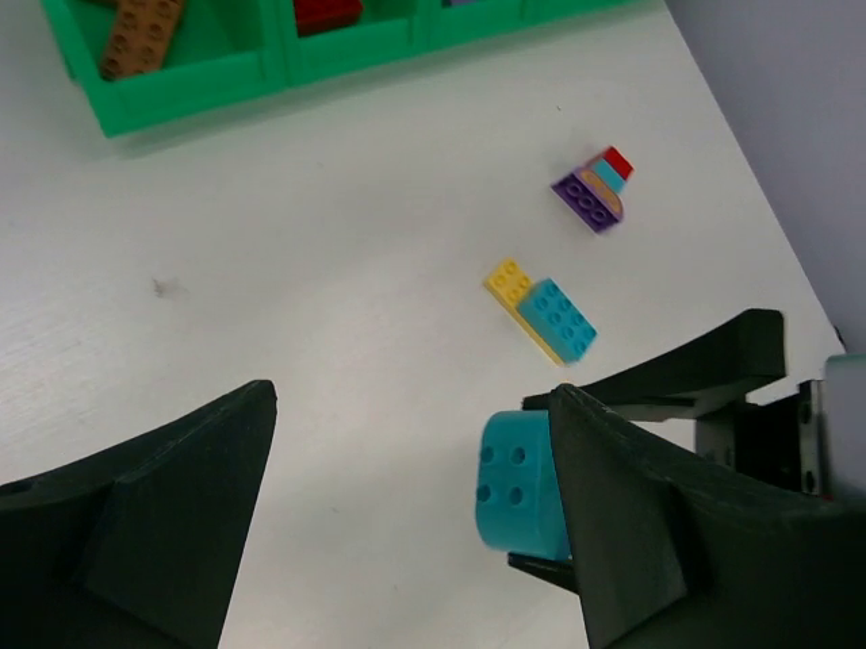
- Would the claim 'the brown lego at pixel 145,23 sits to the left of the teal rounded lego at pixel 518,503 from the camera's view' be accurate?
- Yes
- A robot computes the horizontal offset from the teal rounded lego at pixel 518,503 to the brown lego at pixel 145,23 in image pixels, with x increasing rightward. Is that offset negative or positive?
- Negative
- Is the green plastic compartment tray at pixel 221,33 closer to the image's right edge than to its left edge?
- No
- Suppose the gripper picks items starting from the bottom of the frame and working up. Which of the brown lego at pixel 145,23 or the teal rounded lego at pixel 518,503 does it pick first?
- The teal rounded lego
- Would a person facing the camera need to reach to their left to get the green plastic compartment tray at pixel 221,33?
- No
